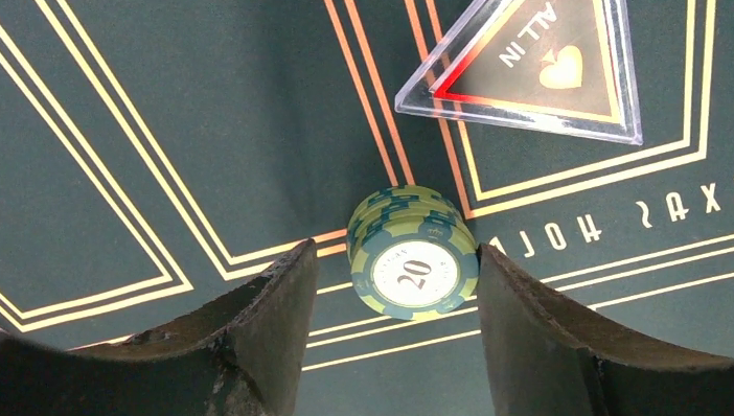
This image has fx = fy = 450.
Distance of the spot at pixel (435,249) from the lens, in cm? ~13.2 cm
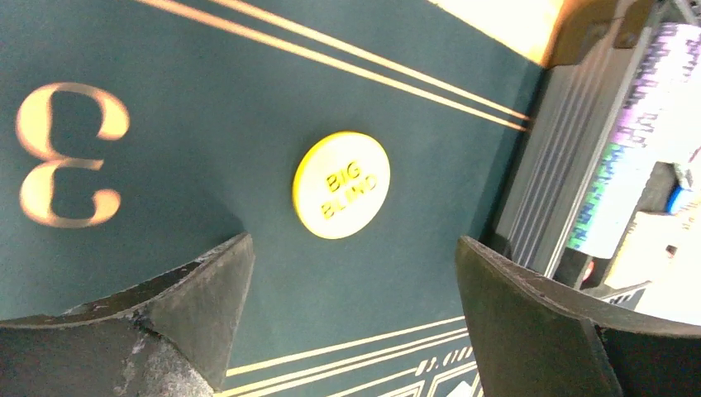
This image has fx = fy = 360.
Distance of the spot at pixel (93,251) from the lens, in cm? ~11.9 cm
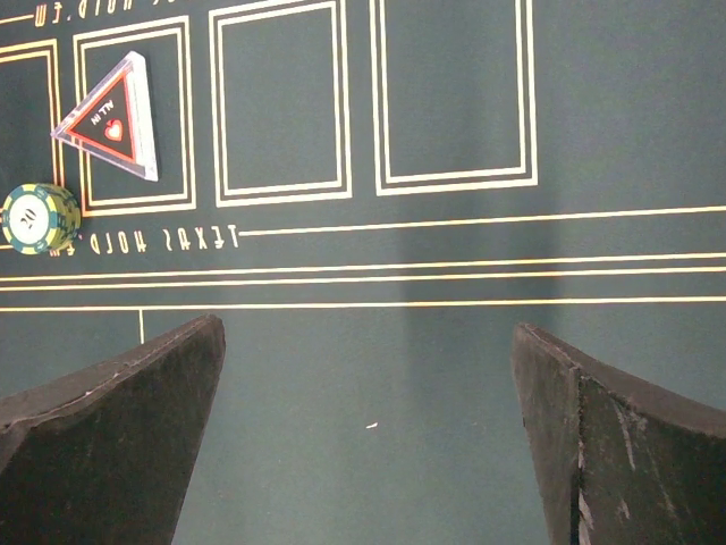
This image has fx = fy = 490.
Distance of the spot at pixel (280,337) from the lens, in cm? ~26.5 cm
